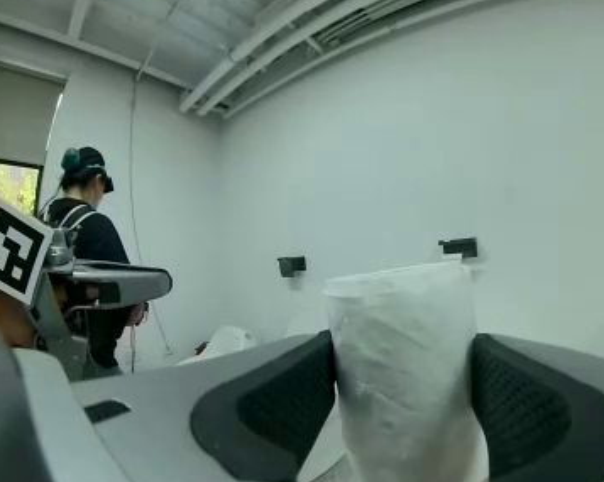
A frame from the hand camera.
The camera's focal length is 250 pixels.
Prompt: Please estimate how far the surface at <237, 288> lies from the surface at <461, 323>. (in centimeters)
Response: It's about 270.0 cm.

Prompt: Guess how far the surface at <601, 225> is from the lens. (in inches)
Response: 24.5 in from the camera.

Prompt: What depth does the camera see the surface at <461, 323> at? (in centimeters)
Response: Its depth is about 8.6 cm.

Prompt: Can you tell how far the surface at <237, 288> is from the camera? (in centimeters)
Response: 266.0 cm or so.

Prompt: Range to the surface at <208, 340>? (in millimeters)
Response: 2670 mm or so.

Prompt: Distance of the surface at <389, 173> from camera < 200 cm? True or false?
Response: true

